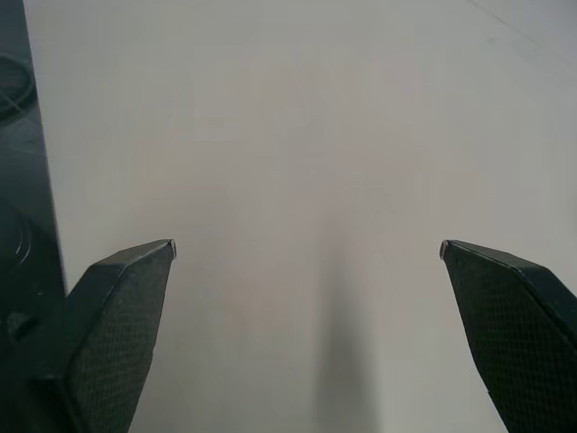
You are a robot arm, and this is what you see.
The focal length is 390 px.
Please tell me the depth of the point at (377, 398) as seen from the camera. Round it. Answer: 14 cm
Estimate depth: the point at (106, 374). Round it. Answer: 6 cm
dist the point at (159, 256) to the point at (377, 398)? Round it. Answer: 9 cm
Can you measure the point at (106, 374) to the point at (304, 386)? Round it. Answer: 9 cm
need distance the point at (385, 328) to the point at (341, 271)
Round it. Answer: 3 cm
